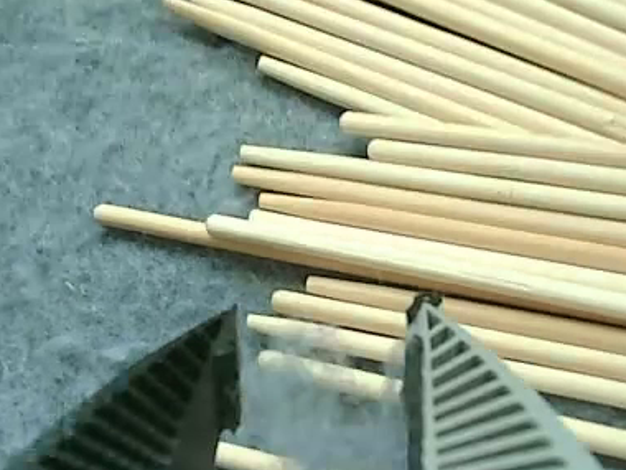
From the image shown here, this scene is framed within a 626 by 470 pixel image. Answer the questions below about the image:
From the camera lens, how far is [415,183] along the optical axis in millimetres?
181

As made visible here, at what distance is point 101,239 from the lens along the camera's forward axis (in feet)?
0.652

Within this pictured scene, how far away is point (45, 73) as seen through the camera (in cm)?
21.5

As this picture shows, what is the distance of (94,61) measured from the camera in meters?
0.213

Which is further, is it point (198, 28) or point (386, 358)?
point (198, 28)

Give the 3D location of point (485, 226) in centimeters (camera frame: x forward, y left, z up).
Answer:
(17.6, -4.0, 0.2)

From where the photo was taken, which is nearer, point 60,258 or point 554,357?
point 554,357

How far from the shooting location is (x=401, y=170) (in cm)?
18.2

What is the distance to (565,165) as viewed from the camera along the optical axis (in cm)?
17.3

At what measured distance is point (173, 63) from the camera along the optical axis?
208 millimetres

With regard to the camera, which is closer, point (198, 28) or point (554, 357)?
point (554, 357)

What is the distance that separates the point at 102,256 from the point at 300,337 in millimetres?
60

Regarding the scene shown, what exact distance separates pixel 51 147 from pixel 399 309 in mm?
109

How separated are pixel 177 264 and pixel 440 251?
0.067 meters

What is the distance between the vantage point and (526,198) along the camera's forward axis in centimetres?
17.4

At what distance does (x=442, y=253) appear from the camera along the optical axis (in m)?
0.177

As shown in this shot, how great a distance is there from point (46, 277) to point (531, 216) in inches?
4.95

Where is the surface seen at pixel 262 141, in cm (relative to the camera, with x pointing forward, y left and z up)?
(19.8, 1.3, 2.5)

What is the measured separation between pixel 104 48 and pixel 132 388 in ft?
0.448

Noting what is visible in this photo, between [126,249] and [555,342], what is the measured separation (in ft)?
0.358

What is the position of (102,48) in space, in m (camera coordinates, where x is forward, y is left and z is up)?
(0.214, 0.062, 0.055)
